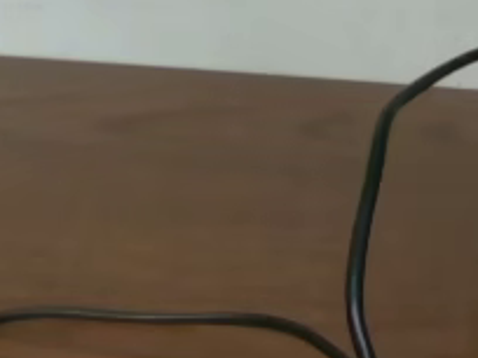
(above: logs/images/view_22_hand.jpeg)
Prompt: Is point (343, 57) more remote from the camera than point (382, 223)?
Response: yep

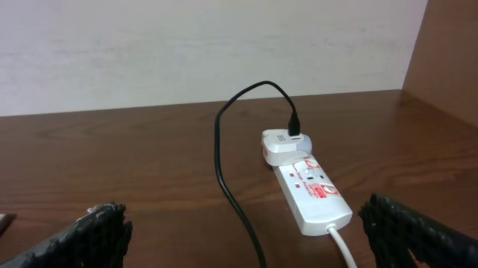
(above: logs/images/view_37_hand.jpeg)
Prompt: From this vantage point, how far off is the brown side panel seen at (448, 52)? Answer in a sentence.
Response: The brown side panel seen at (448, 52) sits 55.0 centimeters from the camera.

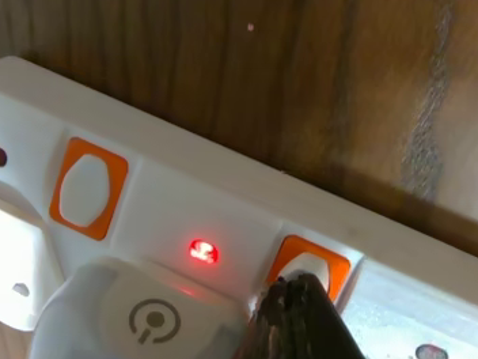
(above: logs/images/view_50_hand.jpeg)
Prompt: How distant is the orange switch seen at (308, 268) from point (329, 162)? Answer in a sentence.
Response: A string stretched from point (329, 162) to the orange switch seen at (308, 268) would measure 2.6 centimeters.

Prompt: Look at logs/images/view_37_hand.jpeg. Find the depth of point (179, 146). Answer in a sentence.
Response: The picture puts point (179, 146) at a depth of 43.1 centimeters.

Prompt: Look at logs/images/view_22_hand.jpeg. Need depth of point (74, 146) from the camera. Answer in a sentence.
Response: In camera coordinates, point (74, 146) has a depth of 49.6 centimeters.

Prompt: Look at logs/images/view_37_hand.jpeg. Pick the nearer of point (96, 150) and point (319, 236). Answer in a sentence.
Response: In the depth comparison of point (96, 150) and point (319, 236), the closer one is point (319, 236).

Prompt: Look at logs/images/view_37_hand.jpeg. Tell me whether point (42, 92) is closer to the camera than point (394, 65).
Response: yep

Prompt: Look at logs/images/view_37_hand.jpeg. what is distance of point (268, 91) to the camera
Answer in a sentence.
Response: The scene depth at point (268, 91) is 62.3 centimeters.

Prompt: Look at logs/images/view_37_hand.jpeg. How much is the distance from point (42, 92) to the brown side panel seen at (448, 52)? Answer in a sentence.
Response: The distance of point (42, 92) from the brown side panel seen at (448, 52) is about 92.7 centimeters.

